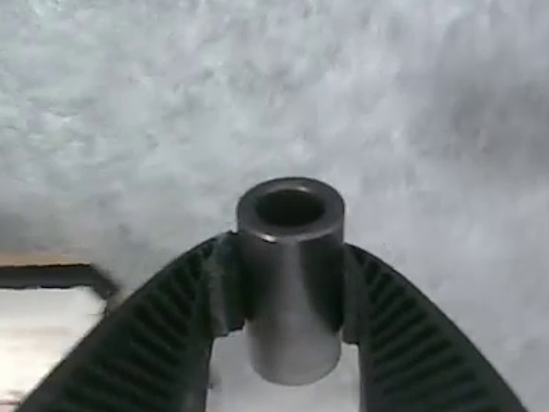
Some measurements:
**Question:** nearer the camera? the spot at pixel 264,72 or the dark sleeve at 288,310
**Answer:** the dark sleeve at 288,310

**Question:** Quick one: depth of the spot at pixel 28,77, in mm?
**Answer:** ~191 millimetres

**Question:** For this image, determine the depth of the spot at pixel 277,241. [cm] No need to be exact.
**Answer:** ~11 centimetres

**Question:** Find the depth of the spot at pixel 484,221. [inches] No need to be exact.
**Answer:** ~8 inches

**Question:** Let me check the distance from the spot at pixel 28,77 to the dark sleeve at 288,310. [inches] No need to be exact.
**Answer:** ~5 inches

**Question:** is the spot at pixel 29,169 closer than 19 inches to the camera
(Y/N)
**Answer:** Y

